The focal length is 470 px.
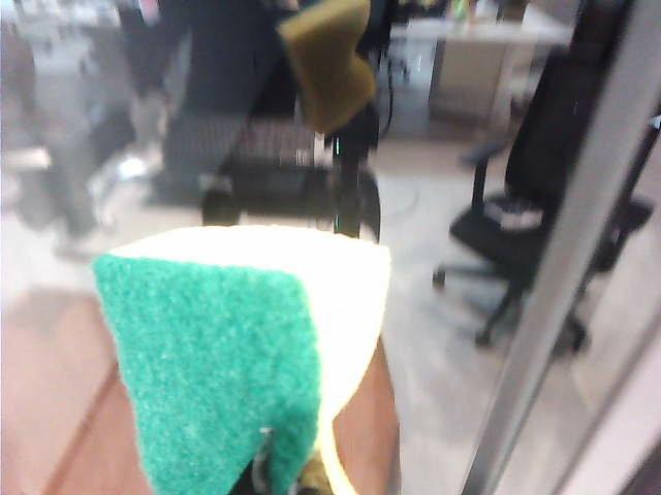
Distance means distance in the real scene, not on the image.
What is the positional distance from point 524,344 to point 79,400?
0.715 metres

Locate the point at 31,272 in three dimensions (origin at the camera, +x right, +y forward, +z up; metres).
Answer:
(-0.657, 1.017, -0.057)

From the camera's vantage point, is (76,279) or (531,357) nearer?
(531,357)

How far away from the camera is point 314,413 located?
0.266 ft

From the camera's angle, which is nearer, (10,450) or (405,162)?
(10,450)

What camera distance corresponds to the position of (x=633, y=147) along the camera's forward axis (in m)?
0.279

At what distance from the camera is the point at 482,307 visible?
6.726 feet

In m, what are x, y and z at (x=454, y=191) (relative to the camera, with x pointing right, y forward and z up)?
(0.741, 2.940, 0.344)

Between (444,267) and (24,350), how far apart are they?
67.07 inches

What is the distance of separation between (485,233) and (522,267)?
182mm

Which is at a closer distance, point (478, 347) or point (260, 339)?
point (260, 339)

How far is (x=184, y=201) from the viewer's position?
1220 millimetres

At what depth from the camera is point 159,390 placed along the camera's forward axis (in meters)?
0.099

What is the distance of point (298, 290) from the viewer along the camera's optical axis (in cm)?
8.0

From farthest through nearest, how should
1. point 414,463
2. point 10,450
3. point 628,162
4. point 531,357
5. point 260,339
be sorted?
point 414,463 > point 10,450 > point 531,357 > point 628,162 > point 260,339

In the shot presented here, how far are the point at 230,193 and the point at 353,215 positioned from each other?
1.063ft

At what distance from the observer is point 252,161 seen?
3.999 feet

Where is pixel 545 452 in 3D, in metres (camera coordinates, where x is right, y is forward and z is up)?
(0.672, 1.515, -0.662)

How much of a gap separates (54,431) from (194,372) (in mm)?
799

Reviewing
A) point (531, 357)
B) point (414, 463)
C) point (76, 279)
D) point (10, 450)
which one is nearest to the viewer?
point (531, 357)

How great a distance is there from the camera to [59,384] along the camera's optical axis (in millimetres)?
801

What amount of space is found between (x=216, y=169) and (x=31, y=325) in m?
0.537

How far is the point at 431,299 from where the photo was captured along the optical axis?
6.855 feet
